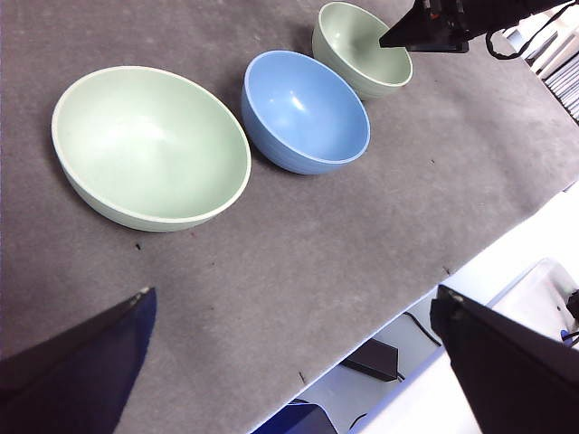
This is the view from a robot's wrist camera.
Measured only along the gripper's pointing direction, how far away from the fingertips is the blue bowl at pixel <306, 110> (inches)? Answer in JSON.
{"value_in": 14.5}
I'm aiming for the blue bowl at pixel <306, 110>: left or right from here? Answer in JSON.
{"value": "right"}
